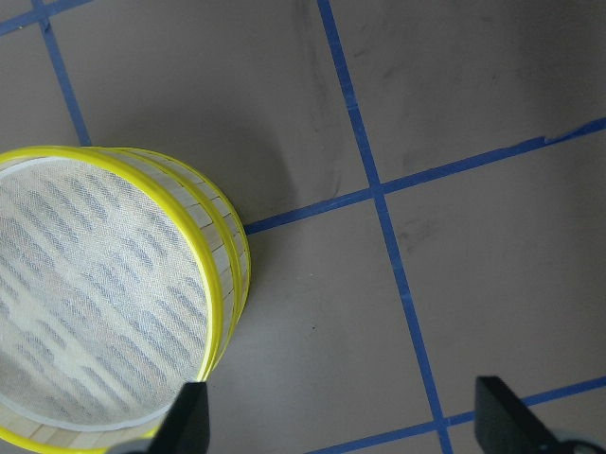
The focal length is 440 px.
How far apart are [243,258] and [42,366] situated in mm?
175

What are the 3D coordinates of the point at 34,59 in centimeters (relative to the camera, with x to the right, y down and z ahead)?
(-24.5, -14.7, 38.8)

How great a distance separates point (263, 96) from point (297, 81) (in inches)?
1.27

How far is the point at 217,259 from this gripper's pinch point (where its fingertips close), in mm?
170

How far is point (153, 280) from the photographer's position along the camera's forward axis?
323mm

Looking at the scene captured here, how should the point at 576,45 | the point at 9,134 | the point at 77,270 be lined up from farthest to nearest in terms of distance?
the point at 9,134, the point at 576,45, the point at 77,270

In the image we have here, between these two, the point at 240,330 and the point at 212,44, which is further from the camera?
the point at 240,330

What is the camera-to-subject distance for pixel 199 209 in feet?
1.045

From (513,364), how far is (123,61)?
45.4cm

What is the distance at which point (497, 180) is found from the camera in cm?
38.9

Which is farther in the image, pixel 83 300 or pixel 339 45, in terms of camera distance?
pixel 339 45

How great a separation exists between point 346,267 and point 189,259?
0.150 metres

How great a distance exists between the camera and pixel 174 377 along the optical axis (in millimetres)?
333

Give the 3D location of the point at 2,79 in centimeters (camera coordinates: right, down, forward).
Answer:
(-27.7, -13.0, 39.2)

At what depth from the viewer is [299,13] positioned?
1.225 feet

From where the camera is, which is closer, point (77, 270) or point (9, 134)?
point (77, 270)

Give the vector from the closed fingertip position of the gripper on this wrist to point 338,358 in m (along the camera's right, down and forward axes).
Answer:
(0.018, 0.070, 0.261)

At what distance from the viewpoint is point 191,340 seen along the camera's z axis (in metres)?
0.328

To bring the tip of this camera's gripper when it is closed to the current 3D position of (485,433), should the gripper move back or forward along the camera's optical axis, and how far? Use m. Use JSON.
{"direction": "back", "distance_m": 0.021}

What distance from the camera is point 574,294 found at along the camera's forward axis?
15.85 inches

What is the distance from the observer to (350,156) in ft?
1.281

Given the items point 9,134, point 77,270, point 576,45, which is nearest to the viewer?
point 77,270

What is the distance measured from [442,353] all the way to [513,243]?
0.122 metres

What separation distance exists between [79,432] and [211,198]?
0.205 metres

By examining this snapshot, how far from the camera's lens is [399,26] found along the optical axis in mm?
372

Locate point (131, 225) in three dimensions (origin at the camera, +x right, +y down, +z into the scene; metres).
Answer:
(-0.129, 0.001, 0.317)

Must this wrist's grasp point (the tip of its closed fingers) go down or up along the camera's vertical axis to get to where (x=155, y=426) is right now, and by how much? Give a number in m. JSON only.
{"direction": "down", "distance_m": 0.084}
